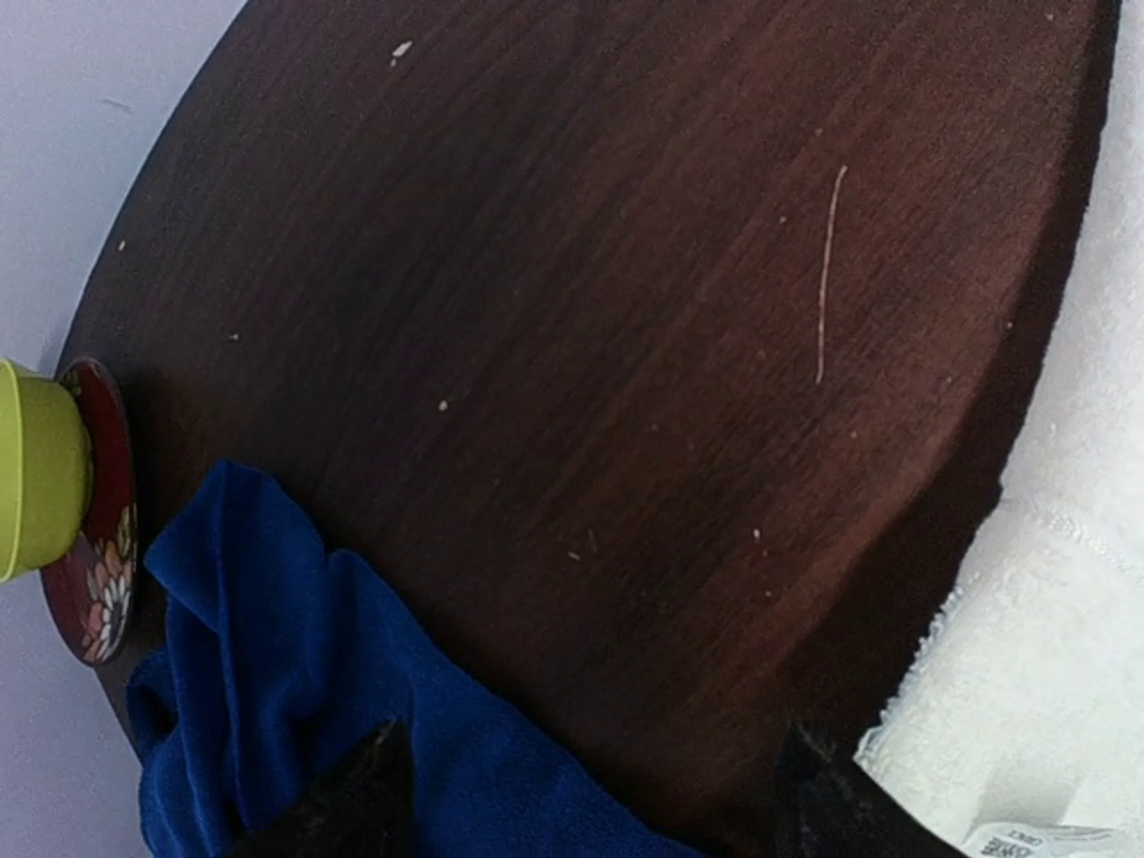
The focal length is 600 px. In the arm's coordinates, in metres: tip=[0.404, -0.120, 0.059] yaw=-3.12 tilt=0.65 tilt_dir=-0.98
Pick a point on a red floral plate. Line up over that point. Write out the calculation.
Red floral plate: at (90, 585)
Where the gripper would land: (668, 686)
Offset right in the picture ≈ -0.298 m
Offset up in the picture ≈ -0.005 m (measured in the arm's xy plane; from this camera angle, the point appears above the landing spot)
Picture right, in the arm's axes = (cos(yaw), sin(yaw)) = (cos(-3.12), sin(-3.12)) = (-1.000, -0.022)
Picture up, in the arm's axes = (-sin(yaw), cos(yaw)) = (0.022, -1.000)
Move = offset right × picture right + offset up × picture up = -0.298 × (-1.000, -0.022) + (-0.005) × (0.022, -1.000) = (0.298, 0.012) m
Target = tip + move = (0.404, -0.120) + (0.298, 0.012) = (0.702, -0.108) m
Distance to move = √(0.298² + 0.012²) = 0.298 m
Lined up before moving (within 0.02 m)? 0.298 ≥ 0.02, so no
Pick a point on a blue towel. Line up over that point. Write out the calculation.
Blue towel: at (292, 653)
Where the gripper would land: (668, 686)
Offset right in the picture ≈ -0.108 m
Offset up in the picture ≈ -0.002 m
Picture right, in the arm's axes = (cos(yaw), sin(yaw)) = (cos(-3.12), sin(-3.12)) = (-1.000, -0.022)
Picture up, in the arm's axes = (-sin(yaw), cos(yaw)) = (0.022, -1.000)
Move = offset right × picture right + offset up × picture up = -0.108 × (-1.000, -0.022) + (-0.002) × (0.022, -1.000) = (0.108, 0.004) m
Target = tip + move = (0.404, -0.120) + (0.108, 0.004) = (0.512, -0.116) m
Distance to move = √(0.108² + 0.004²) = 0.108 m
Lined up before moving (within 0.02 m)? 0.108 ≥ 0.02, so no
